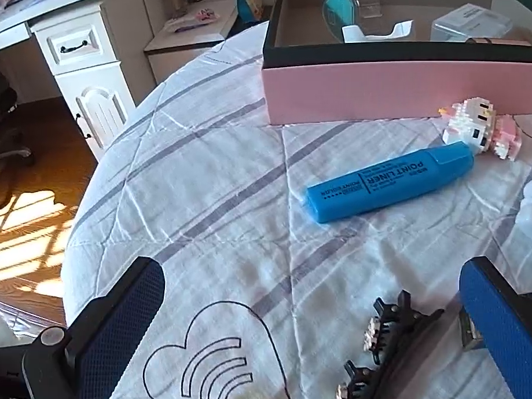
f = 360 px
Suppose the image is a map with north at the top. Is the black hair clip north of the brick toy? no
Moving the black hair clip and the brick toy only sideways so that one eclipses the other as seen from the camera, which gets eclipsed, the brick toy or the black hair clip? the brick toy
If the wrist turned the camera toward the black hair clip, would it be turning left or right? right
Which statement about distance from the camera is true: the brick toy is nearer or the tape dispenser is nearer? the brick toy is nearer
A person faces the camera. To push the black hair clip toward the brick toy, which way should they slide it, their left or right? left
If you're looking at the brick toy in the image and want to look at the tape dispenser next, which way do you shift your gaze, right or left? left
